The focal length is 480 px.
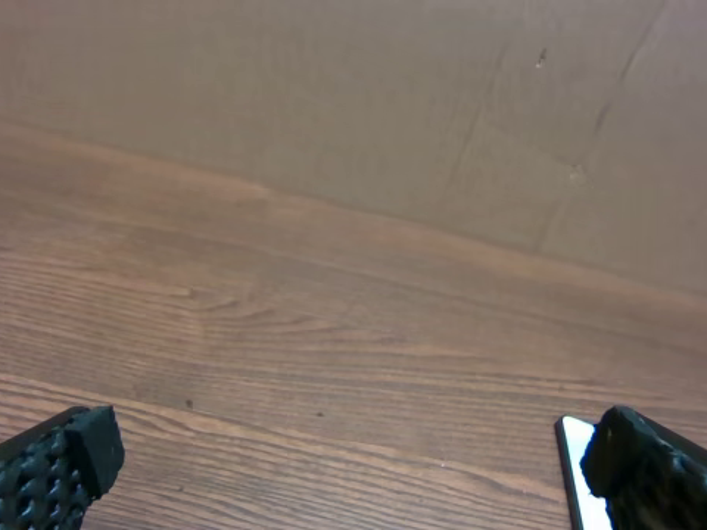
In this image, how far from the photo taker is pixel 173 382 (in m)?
0.30

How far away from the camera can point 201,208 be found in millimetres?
507

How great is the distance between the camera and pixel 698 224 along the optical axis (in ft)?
2.09

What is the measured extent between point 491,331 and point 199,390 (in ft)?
0.91

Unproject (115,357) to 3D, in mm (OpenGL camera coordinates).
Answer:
(-157, -61, -308)

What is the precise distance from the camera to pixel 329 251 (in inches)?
19.83

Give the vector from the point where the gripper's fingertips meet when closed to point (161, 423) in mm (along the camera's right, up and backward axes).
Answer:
(-109, -59, -181)

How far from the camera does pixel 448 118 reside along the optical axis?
57.0cm

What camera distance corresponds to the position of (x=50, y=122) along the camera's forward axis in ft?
1.86

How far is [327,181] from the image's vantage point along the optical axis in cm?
60.6

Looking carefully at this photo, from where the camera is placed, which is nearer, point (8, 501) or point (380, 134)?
point (8, 501)

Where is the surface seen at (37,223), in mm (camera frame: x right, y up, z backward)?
(-278, 37, -407)

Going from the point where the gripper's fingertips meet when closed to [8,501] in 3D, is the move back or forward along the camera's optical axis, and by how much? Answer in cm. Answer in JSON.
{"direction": "back", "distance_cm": 3.2}

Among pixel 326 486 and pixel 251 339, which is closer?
pixel 326 486

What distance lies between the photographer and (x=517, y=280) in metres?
0.57

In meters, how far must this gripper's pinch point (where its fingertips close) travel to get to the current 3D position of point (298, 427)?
0.22

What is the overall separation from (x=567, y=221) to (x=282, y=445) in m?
0.50

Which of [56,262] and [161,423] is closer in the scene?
[161,423]

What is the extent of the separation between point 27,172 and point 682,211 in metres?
0.77

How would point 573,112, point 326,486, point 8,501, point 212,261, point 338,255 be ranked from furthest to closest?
point 573,112
point 338,255
point 212,261
point 326,486
point 8,501

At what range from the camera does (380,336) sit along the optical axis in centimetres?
40.4

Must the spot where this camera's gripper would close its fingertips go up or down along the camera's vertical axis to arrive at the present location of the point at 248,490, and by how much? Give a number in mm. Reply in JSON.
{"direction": "down", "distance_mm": 89}

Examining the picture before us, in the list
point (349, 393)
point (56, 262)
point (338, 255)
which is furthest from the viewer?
point (338, 255)

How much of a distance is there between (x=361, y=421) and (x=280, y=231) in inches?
9.84

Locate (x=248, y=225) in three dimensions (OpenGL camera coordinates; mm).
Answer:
(-112, 41, -503)

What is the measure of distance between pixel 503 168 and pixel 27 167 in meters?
0.54

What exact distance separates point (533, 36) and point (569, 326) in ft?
1.04
